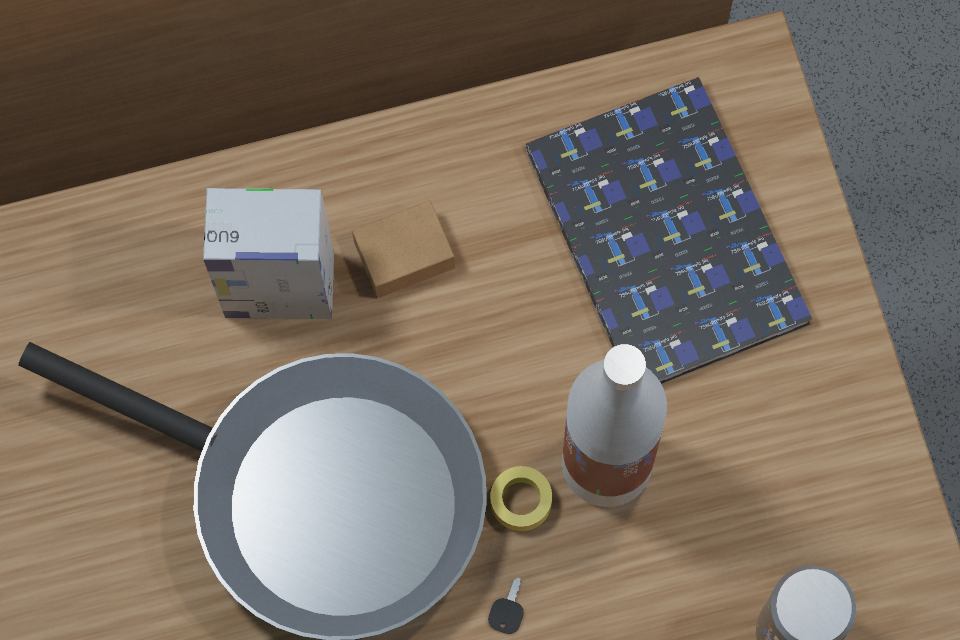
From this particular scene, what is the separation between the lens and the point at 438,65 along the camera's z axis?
2354 millimetres

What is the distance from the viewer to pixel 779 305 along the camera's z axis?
204.2 cm

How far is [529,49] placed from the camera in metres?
2.376

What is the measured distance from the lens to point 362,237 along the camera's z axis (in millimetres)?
2045

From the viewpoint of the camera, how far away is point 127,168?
94.23 inches

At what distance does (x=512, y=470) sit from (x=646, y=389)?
232 millimetres

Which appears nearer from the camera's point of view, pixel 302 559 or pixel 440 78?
pixel 302 559

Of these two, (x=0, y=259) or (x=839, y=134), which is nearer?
(x=0, y=259)

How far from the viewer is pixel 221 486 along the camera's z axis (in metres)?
1.998

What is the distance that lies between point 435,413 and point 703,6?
1.981 ft

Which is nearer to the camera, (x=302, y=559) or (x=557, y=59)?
(x=302, y=559)

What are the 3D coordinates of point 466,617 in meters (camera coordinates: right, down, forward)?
(-0.011, 0.245, 1.983)

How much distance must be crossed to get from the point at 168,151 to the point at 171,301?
0.352m

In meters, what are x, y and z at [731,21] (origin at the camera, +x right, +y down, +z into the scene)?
(0.330, -0.392, 3.160)

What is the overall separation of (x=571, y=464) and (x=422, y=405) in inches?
5.81

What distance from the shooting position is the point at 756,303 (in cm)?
204.2

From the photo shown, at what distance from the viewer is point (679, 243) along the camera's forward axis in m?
2.058

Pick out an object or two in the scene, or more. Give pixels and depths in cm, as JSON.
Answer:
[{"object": "book", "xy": [668, 232], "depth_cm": 206.1}, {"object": "pan", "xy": [323, 489], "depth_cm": 201.2}]
